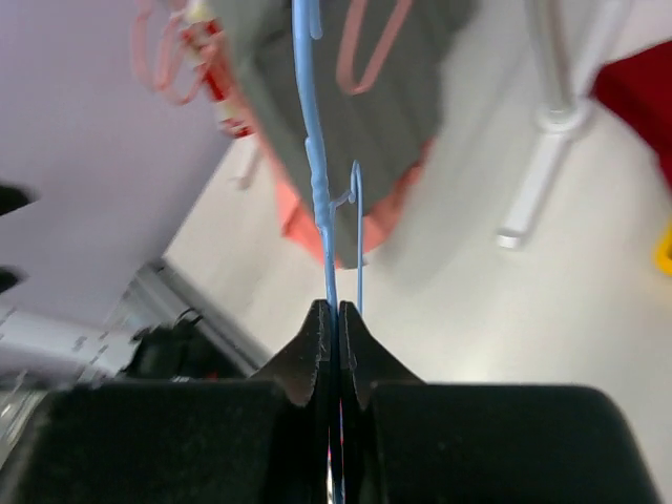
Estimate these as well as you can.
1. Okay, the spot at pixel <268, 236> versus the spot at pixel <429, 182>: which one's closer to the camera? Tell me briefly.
The nearer one is the spot at pixel <429, 182>.
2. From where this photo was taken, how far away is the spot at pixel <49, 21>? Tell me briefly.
Close to 60.1 centimetres.
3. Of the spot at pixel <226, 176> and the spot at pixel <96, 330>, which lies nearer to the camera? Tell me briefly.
The closer one is the spot at pixel <96, 330>.
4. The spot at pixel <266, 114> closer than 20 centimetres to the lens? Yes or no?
No
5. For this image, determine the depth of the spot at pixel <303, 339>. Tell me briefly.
The depth is 10.5 centimetres.
